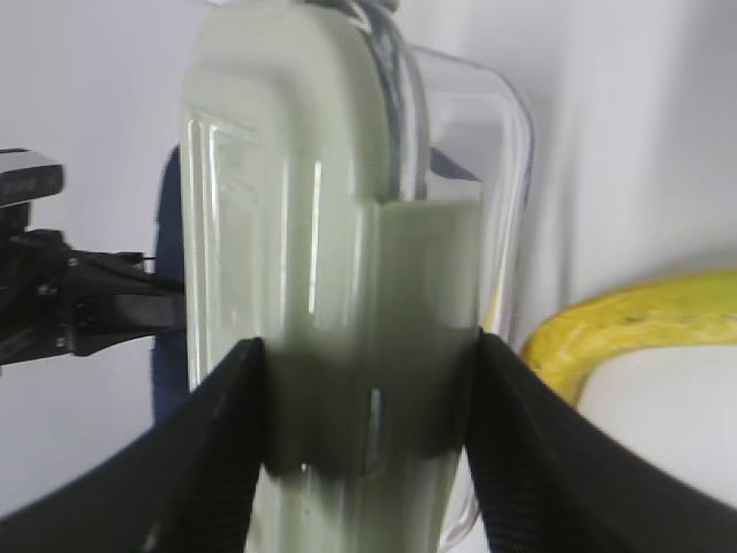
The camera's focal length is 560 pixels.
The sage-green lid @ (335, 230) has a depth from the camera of 9.1 centimetres.
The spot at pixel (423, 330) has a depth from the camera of 9.5 centimetres.
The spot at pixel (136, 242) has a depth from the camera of 82.5 centimetres.
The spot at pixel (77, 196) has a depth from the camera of 77.0 centimetres.
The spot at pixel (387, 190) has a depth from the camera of 8.7 centimetres.
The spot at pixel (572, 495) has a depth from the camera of 6.6 centimetres.
